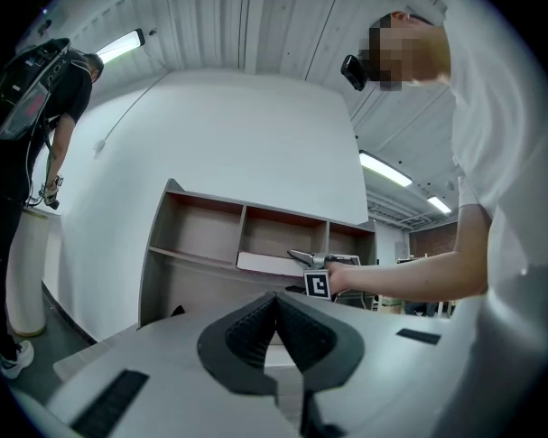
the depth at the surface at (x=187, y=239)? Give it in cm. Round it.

Its depth is about 51 cm.

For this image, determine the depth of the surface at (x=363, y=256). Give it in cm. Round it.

The surface at (x=363, y=256) sits about 56 cm away.

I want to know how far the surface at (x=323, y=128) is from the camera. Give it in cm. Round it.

About 86 cm.

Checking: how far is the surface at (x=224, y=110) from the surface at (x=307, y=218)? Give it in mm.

That's roughly 925 mm.

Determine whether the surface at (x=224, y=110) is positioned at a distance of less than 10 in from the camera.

No

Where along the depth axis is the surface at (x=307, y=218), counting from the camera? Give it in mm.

Maybe 499 mm.

